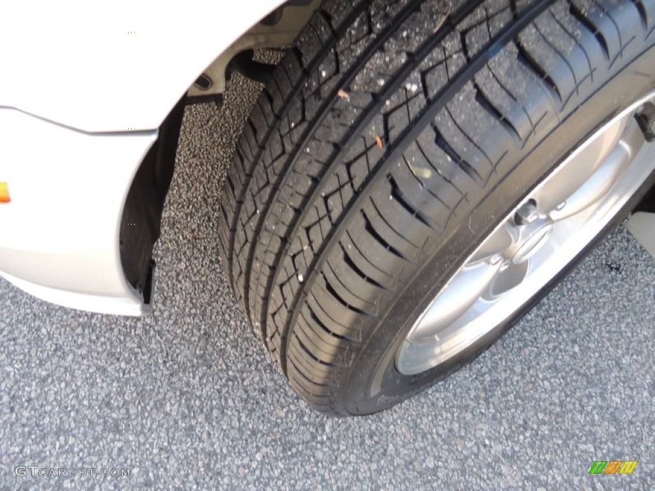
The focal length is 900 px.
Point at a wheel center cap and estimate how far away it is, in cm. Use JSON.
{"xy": [531, 240], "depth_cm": 109.9}
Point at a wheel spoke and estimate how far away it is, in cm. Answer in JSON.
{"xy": [602, 174], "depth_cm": 112.4}
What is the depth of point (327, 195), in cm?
87.6
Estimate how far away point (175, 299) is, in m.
1.240
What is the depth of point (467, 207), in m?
0.846
